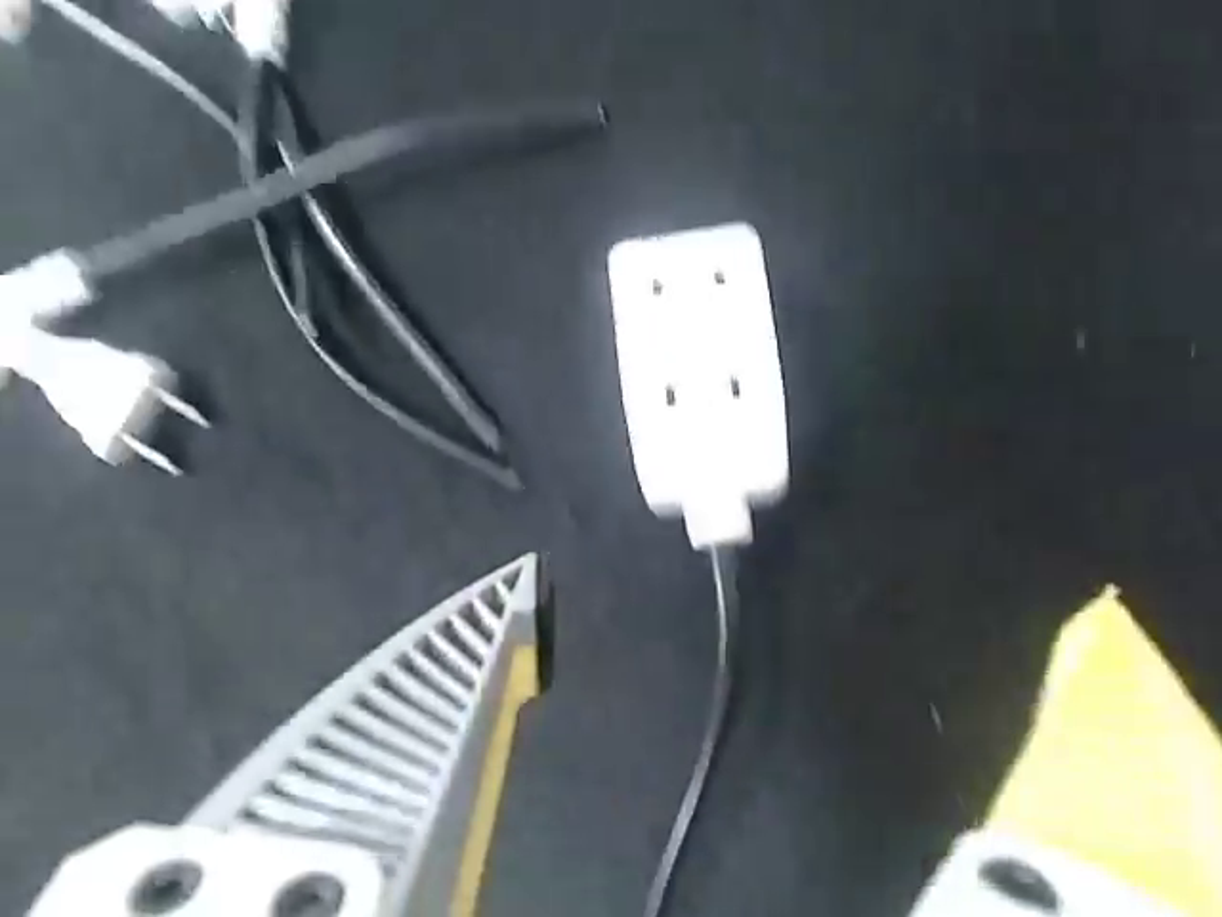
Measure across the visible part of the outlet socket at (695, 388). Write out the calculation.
True size: about 2.9 cm
Edge pixels: (624, 398), (781, 378)
Size in the image = sqrt((781 - 624)^2 + (398 - 378)^2) = 158 px
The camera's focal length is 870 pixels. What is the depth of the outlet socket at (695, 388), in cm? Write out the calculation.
Distance from the camera = focal length * true size / size in the image = 870 * 2.9 / 158 = 16.0 cm
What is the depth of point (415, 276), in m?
0.203
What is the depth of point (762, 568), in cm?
17.7
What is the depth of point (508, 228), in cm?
20.0
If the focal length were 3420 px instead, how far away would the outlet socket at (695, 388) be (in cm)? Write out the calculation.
Distance from the camera = focal length * true size / size in the image = 3420 * 2.9 / 158 = 62.8 cm
